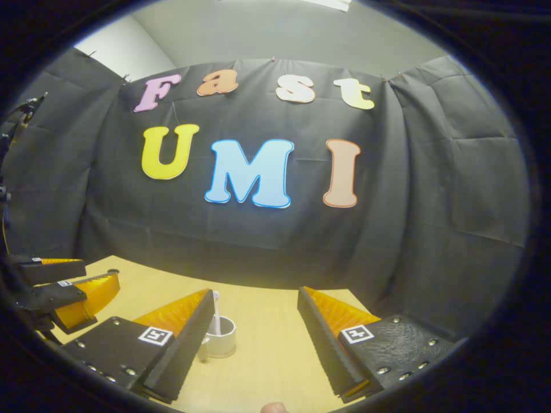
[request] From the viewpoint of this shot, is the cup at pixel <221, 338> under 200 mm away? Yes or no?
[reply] no
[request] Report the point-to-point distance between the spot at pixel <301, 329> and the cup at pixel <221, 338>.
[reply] 245 mm
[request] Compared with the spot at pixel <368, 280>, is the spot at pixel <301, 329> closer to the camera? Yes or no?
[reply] yes
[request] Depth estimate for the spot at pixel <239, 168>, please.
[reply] 720 mm
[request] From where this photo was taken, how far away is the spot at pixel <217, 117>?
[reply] 727 mm
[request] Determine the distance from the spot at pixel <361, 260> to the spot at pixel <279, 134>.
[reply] 714 mm
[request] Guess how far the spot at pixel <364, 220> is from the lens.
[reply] 726 mm
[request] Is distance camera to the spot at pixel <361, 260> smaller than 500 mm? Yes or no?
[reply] no
